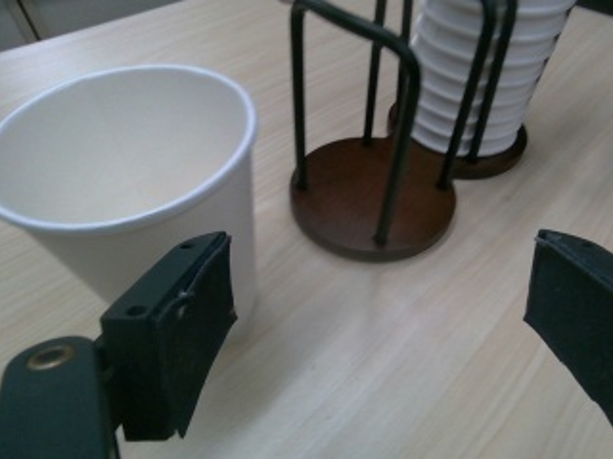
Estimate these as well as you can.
Of point (234, 169) and point (389, 379), which sits deeper in the scene?
=> point (389, 379)
Looking at this photo, is the cup at (115, 161) farther from the camera than point (489, 123)?
=> no
Is point (564, 255) set back farther from the camera than point (290, 224)?
=> no
For this photo, is point (177, 234) or point (418, 410) closer to the camera?
=> point (177, 234)
